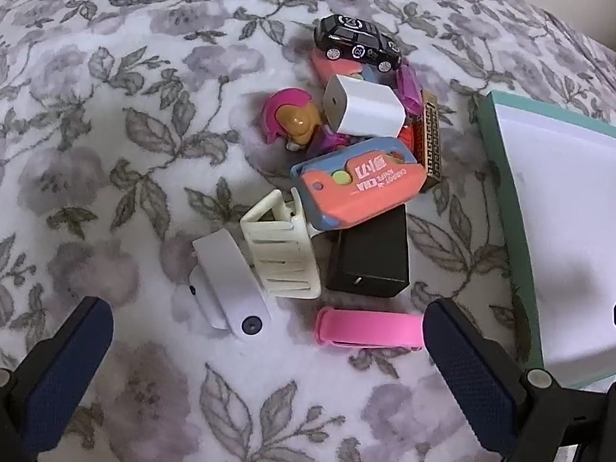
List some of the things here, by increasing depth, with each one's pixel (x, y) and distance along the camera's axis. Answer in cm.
1. white plastic device: [222, 283], 16.4 cm
2. pink plastic clip: [346, 328], 16.7 cm
3. white plastic device: [277, 236], 17.5 cm
4. orange and blue box: [345, 188], 18.3 cm
5. black box: [370, 257], 18.7 cm
6. white plastic device: [351, 107], 20.8 cm
7. pink and brown toy: [291, 114], 22.1 cm
8. pink plastic clip: [408, 89], 24.3 cm
9. black toy car: [338, 36], 25.1 cm
10. orange and blue box: [325, 68], 27.0 cm

